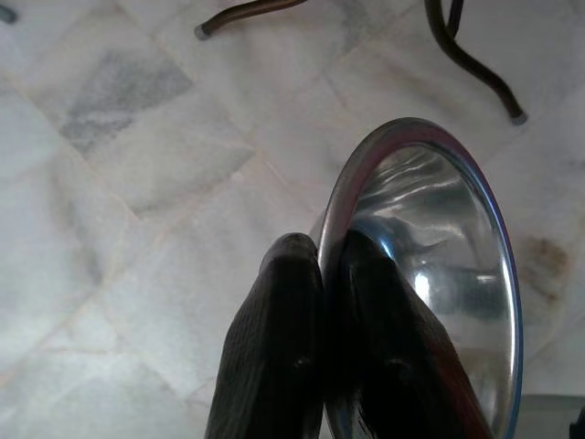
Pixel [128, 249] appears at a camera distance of 0.685 m.
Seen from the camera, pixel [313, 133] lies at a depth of 0.718 m.
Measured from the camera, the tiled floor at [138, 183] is 0.698 m away.
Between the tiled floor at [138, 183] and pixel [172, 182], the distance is 0.064 m.
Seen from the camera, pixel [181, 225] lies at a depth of 0.691 m.
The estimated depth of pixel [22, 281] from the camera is 0.677 m.
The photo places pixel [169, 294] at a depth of 0.677 m.
